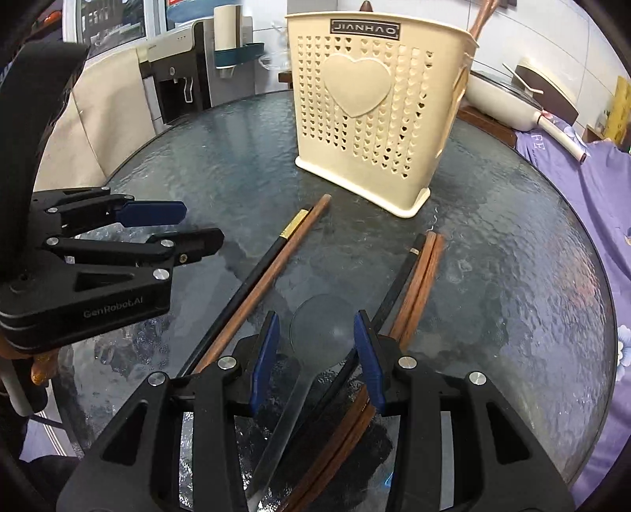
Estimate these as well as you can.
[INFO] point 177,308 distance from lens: 0.14m
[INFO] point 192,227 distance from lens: 0.19m
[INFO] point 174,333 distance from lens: 0.13m
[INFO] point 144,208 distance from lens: 0.13m
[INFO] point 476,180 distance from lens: 0.25m
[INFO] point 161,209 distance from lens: 0.14m
